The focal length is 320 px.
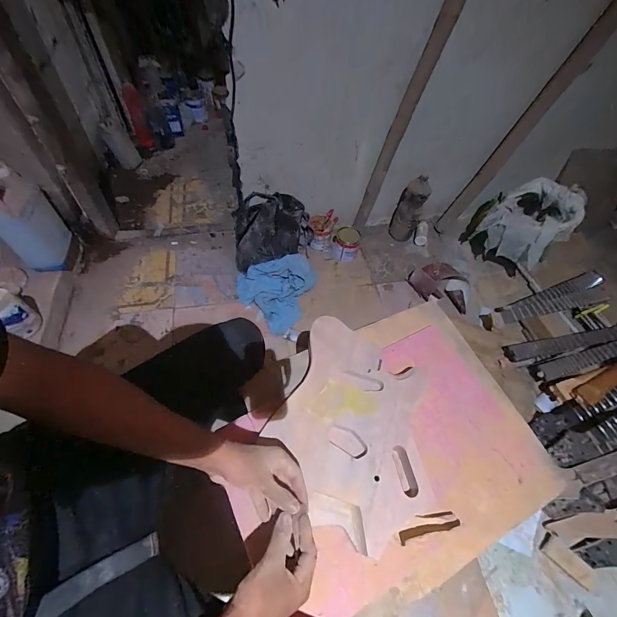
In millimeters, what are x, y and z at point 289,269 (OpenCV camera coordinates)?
(-73, -145, 1214)

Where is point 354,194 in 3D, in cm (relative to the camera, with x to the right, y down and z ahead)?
(19.1, -47.6, 135.4)

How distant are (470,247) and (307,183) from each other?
2.547 feet

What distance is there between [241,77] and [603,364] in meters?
1.476

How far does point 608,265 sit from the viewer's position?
5.067 feet

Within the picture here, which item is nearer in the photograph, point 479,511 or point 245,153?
point 479,511

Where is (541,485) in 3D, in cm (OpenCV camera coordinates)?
(42.5, 32.2, 58.8)

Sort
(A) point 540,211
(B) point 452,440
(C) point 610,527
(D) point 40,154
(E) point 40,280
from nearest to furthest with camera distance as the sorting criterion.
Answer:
(B) point 452,440
(C) point 610,527
(D) point 40,154
(E) point 40,280
(A) point 540,211

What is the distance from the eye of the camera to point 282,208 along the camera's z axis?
1124mm

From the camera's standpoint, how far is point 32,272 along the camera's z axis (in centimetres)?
108.6

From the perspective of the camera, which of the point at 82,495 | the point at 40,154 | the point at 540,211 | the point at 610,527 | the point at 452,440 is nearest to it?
the point at 82,495

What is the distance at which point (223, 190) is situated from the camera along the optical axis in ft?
5.017

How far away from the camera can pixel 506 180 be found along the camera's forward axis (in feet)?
4.443

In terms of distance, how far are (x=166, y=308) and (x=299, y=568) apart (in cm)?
100.4

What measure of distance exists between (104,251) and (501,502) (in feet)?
4.889

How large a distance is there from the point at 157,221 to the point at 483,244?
139.6 cm

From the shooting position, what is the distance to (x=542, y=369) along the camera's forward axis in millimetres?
1107

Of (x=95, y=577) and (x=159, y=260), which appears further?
(x=159, y=260)

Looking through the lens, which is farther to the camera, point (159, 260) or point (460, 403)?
point (159, 260)

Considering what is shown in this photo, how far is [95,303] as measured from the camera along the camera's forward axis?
3.848ft

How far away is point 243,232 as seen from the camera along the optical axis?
1.157m

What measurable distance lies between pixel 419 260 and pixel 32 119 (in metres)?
1.421

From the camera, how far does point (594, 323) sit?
1266 mm
